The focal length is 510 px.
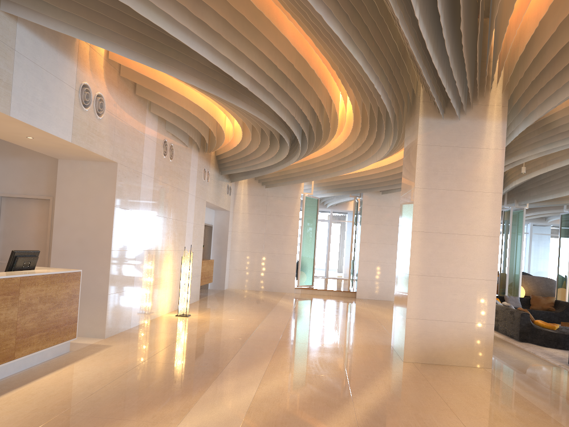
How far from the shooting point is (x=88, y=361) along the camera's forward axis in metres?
6.02

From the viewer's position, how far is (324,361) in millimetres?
6782

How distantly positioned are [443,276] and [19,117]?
18.3ft

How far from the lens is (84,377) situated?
533 centimetres

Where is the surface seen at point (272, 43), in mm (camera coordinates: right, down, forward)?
(-137, -1939, 5890)

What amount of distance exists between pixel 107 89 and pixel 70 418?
460 cm

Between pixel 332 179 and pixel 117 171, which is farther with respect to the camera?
pixel 332 179

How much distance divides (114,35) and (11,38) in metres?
1.01

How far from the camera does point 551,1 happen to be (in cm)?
467

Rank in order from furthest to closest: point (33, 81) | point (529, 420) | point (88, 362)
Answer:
point (88, 362) > point (33, 81) > point (529, 420)

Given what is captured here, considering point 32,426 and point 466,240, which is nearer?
point 32,426

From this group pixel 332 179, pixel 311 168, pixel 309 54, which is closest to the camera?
pixel 309 54

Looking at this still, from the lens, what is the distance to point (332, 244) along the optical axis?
80.2 feet

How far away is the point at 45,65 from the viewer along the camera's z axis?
5612 millimetres

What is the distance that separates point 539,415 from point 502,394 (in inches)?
28.4

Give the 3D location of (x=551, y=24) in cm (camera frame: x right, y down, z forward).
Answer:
(271, -192, 516)

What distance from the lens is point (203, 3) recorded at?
5059mm

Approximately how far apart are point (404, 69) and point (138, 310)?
5.80 metres

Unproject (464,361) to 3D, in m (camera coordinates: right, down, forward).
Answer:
(2.56, 2.10, 7.01)

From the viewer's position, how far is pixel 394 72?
6347 mm

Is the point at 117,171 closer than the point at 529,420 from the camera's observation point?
No

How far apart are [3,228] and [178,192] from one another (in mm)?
3606

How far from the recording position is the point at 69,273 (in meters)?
6.31
